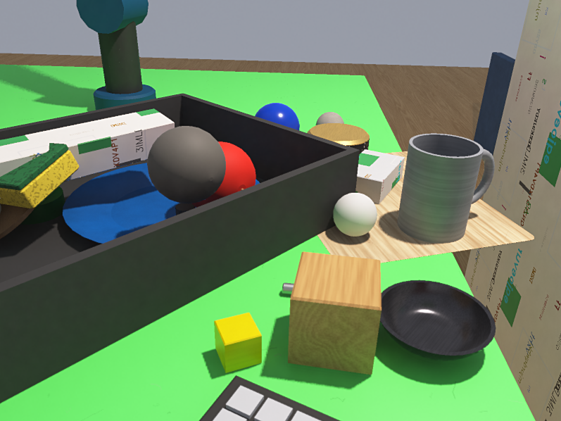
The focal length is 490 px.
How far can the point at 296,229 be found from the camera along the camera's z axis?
1.506ft

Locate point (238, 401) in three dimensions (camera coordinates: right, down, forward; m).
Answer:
(-0.024, 0.110, 0.284)

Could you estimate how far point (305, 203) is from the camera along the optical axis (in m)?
0.455

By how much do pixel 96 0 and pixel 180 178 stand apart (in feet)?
1.631

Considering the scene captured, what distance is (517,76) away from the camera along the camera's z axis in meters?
1.120

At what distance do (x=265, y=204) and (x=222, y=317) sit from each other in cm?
10.0

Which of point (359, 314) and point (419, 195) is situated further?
point (419, 195)

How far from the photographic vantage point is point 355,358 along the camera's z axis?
0.321 m

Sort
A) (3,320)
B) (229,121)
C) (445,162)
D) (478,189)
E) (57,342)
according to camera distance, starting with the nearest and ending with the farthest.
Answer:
(3,320) < (57,342) < (445,162) < (478,189) < (229,121)

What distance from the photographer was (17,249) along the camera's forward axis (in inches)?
17.62

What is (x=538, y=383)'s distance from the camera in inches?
38.27

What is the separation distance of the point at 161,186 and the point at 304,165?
186 mm

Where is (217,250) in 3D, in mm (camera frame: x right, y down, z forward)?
(-50, 32, 392)

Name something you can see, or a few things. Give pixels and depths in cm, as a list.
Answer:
- cube [238,342]: 31.6 cm
- sponge [37,177]: 42.1 cm
- bowl [436,319]: 37.1 cm

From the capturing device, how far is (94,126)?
19.24 inches

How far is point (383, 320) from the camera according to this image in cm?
34.2

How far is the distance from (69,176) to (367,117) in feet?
1.793

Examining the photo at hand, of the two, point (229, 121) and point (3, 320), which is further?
point (229, 121)
